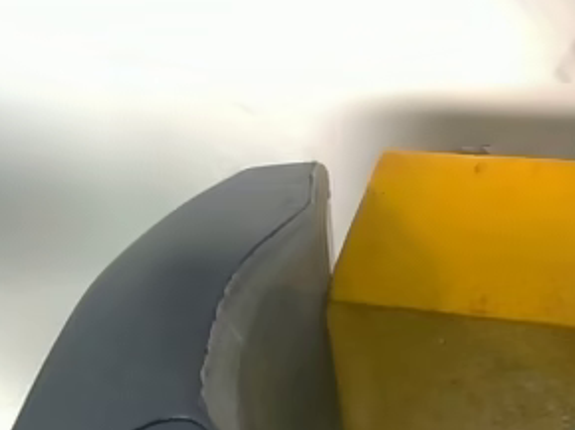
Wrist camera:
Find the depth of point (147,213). about 231 mm
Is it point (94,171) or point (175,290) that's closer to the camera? point (175,290)
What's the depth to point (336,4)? about 176 mm
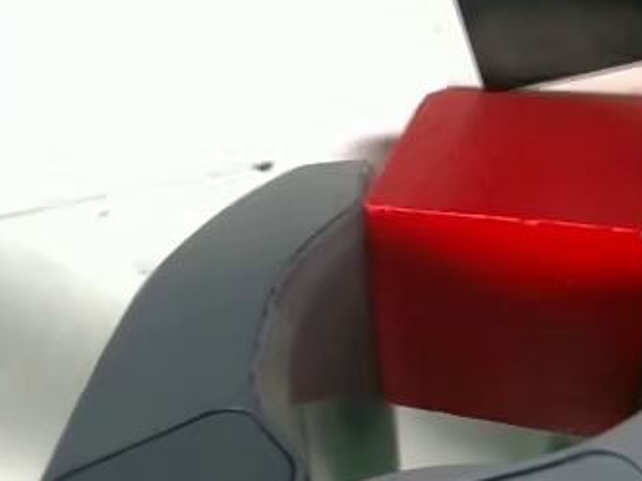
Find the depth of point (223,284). about 97 mm
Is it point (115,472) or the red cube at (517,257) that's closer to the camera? point (115,472)
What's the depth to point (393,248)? about 112 mm
